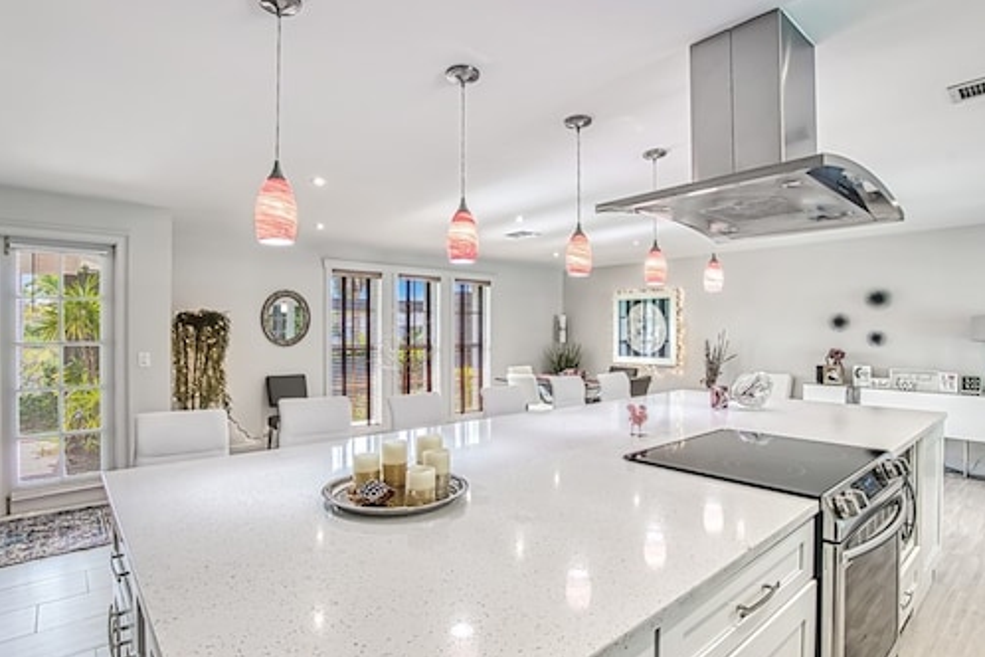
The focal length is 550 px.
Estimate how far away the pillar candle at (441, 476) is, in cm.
153.6
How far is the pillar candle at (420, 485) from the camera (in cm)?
144.3
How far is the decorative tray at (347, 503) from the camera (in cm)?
145.1
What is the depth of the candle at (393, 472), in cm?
149.6
